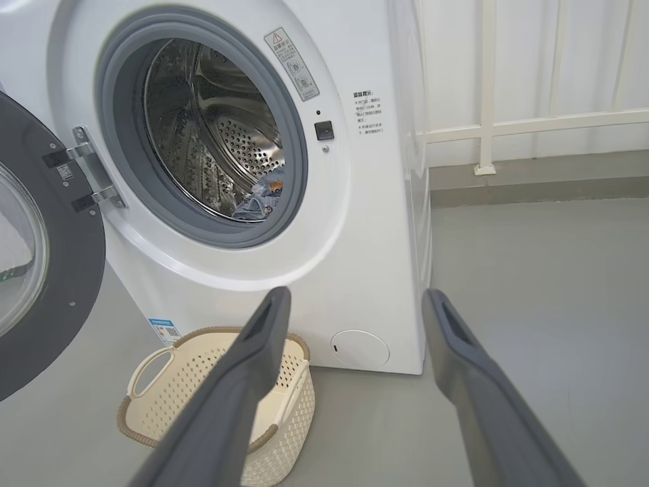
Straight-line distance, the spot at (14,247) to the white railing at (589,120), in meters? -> 1.272
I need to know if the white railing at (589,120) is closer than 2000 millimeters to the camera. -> Yes.
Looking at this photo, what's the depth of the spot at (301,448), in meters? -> 0.482
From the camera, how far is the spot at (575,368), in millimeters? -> 496
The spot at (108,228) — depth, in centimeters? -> 56.1
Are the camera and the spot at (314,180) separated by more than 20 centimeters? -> Yes.
